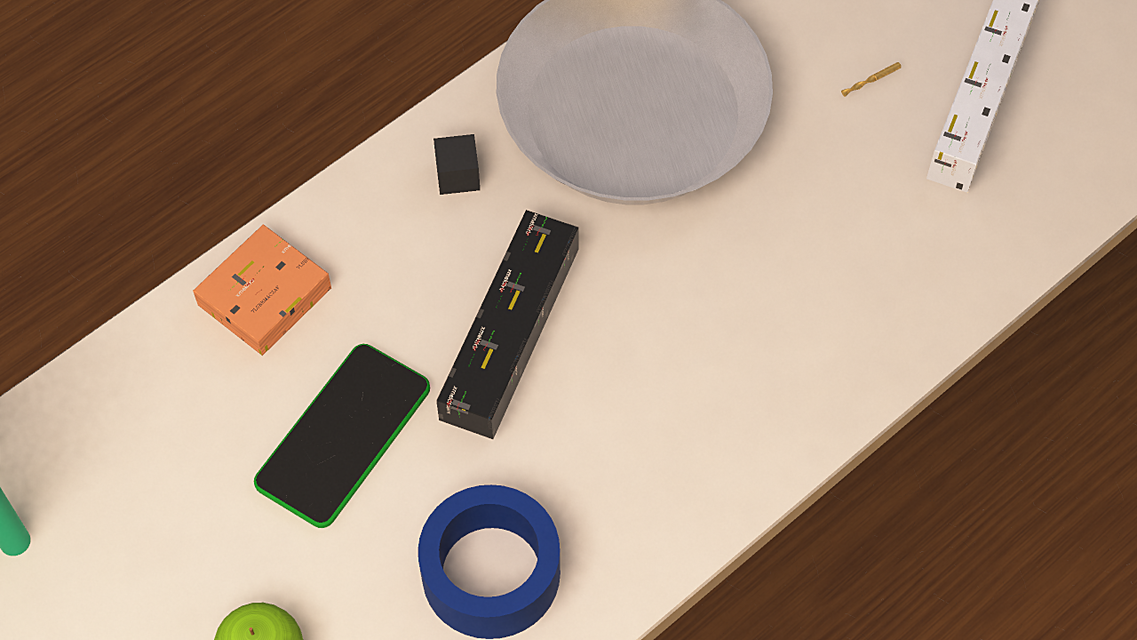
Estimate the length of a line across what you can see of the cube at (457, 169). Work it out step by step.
True size ≈ 4.9 cm
Opposite edges: (454, 136), (460, 192)
Apparent size = √((460 - 454)² + (192 - 136)²) = 56 px
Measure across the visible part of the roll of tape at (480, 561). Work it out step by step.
True size ≈ 10.6 cm
Opposite edges: (419, 566), (559, 556)
Apparent size = √((559 - 419)² + (566 - 556)²) = 140 px
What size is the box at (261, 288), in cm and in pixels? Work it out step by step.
True size ≈ 8.8 cm
Opposite edges: (224, 325), (299, 252)
Apparent size = √((299 - 224)² + (325 - 252)²) = 105 px
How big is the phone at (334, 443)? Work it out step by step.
True size ≈ 15.3 cm
Opposite edges: (286, 508), (397, 361)
Apparent size = √((397 - 286)² + (508 - 361)²) = 184 px
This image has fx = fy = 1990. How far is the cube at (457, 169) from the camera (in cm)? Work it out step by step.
Distance = focal length · true size / apparent size = 1990 · 4.9 / 56 = 174.1 cm
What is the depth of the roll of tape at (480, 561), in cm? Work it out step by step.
Distance = focal length · true size / apparent size = 1990 · 10.6 / 140 = 150.7 cm
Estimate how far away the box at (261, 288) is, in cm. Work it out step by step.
Distance = focal length · true size / apparent size = 1990 · 8.8 / 105 = 166.8 cm
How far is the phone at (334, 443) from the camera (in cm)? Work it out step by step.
Distance = focal length · true size / apparent size = 1990 · 15.3 / 184 = 165.5 cm
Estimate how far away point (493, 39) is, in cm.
279.9
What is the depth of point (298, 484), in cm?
158.3
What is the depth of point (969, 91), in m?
1.720
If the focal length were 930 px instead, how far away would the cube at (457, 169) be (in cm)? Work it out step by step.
Distance = focal length · true size / apparent size = 930 · 4.9 / 56 = 81.4 cm
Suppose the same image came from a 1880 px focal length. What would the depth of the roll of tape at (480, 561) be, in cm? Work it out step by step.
Distance = focal length · true size / apparent size = 1880 · 10.6 / 140 = 142.3 cm
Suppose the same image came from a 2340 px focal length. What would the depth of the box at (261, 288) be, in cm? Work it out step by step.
Distance = focal length · true size / apparent size = 2340 · 8.8 / 105 = 196.1 cm
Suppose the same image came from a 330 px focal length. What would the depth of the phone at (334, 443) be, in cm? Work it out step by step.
Distance = focal length · true size / apparent size = 330 · 15.3 / 184 = 27.4 cm
